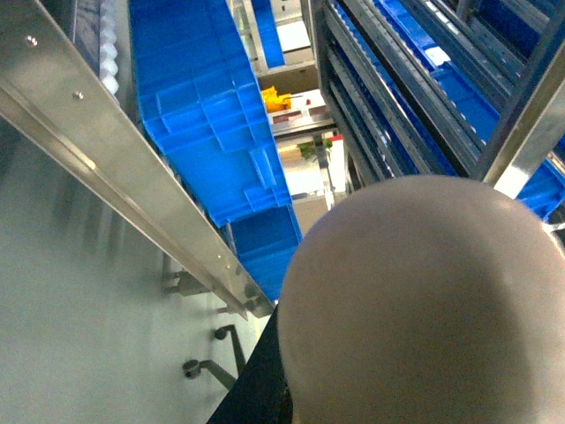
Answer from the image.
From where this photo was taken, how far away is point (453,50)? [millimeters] Roughly 619 mm.
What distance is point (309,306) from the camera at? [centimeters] Somewhere near 7.7 cm.
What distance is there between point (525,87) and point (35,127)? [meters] Just about 0.574 m.
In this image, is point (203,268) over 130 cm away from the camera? no
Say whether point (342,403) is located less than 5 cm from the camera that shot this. no
